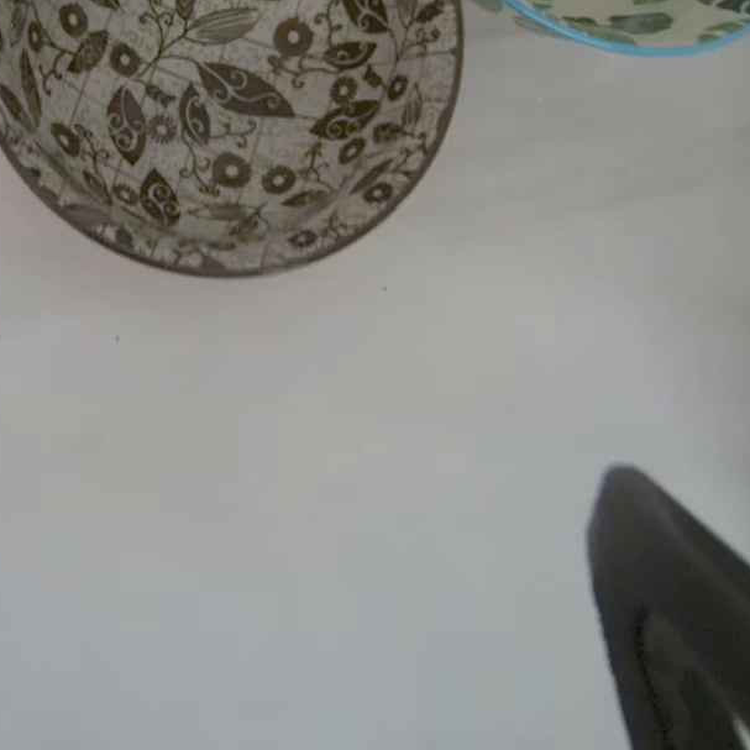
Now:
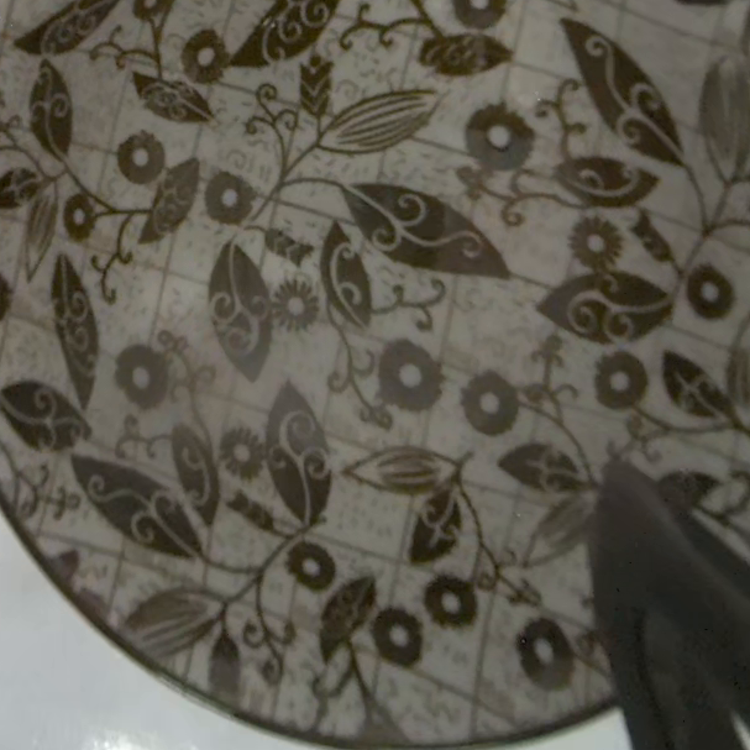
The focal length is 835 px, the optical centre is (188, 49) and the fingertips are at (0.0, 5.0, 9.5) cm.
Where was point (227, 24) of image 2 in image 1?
out of view
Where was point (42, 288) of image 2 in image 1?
[15, 71]
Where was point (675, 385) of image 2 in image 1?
[378, 137]
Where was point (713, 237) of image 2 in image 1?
[400, 60]
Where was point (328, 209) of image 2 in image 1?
[186, 75]
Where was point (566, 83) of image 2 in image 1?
[332, 1]
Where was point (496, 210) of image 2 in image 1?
[289, 80]
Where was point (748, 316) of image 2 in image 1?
[412, 88]
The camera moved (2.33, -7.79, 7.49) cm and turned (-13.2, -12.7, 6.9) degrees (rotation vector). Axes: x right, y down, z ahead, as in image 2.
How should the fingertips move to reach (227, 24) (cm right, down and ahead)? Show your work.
In image 1: out of view, so can't triangulate
Estimated depth ≈ 15.1 cm
Right of the camera = (x - centre x) × depth / focal length = (227 - 188) × 15.1 / 835 = 0.7 cm
Down from the camera = (y - centre y) × depth / focal length = (24 - 49) × 15.1 / 835 = -0.5 cm
Offset = (right, down, depth) - fingertips = (0.7, -0.5, 15.1) - (0.0, 5.0, 9.5) = (0.7, -5.5, 5.6) cm
Would closing now pinch that exact spot? no
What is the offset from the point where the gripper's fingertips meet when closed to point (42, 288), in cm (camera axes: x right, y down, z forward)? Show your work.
In image 1: (15, 71)
Lens distortion: small
Without the rotation = (15, 71) rotated by (13.2, 12.7, -6.9) degrees = (194, -113)
Parallax in y = -113 - 288 = -401 px
Pixels from centre = -113 - 49 = -162 px
Depth = (focal length × move down - pixels from centre × move ahead) / parallax = (835 × (-7.79) - (-162) × 7.49) / (-401) = (-6504.65 - (-1213.38)) / (-401) = -5291.27 / (-401) = 13.2 cm
Right of the camera ≈ -2.3 cm
Down from the camera ≈ 3.5 cm
Offset = (right, down, depth) - fingertips = (-2.3, 3.5, 13.2) - (0.0, 5.0, 9.5) = (-2.3, -1.5, 3.7) cm
Would closing now pinch that exact spot? no
